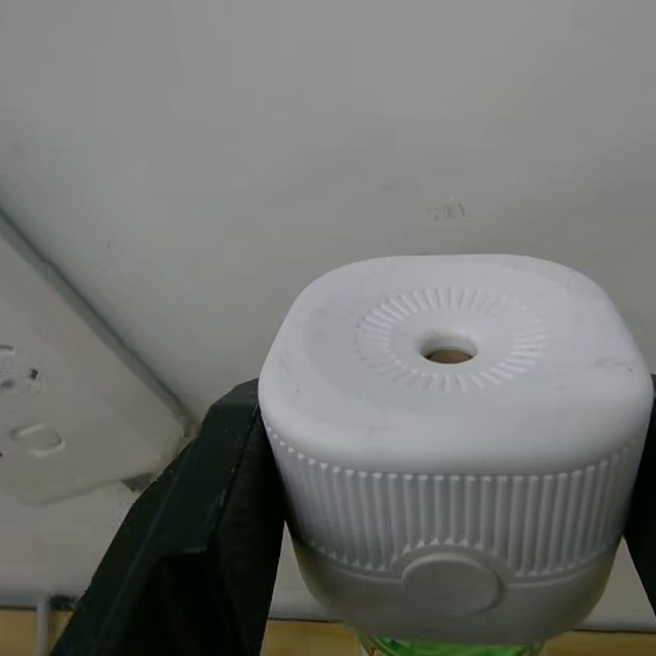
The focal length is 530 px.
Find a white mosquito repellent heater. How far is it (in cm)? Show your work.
Position in the image: (457, 402)
Edge pixels: (274, 449), (641, 449)
Size in the image = 641 - 274 = 367 px
Actual size ~ 4.9 cm
Distance = focal length * actual size / size in the image = 530 * 4.9 / 367 = 7.1 cm
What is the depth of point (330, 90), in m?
0.155
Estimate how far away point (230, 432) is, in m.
0.072
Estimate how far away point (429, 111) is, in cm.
15.5
